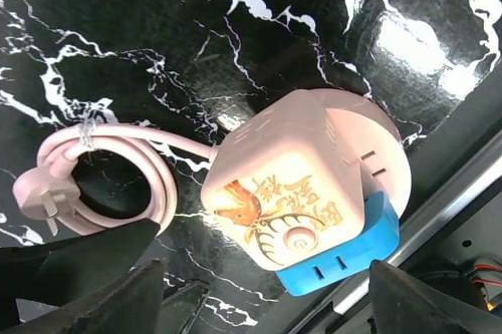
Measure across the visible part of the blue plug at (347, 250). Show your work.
Actual size ≈ 6.5 cm
Endpoints: (294, 295), (394, 212)
Size in pixels = √((394 - 294)² + (295 - 212)²) = 130 px
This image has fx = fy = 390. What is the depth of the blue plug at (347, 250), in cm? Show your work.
Depth = focal length × actual size / size in pixels = 390 × 6.5 / 130 = 19.5 cm
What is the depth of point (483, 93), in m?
0.225
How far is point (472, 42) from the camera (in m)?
0.200
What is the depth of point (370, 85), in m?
0.218
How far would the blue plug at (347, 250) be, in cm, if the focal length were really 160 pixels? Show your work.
Depth = focal length × actual size / size in pixels = 160 × 6.5 / 130 = 8.0 cm
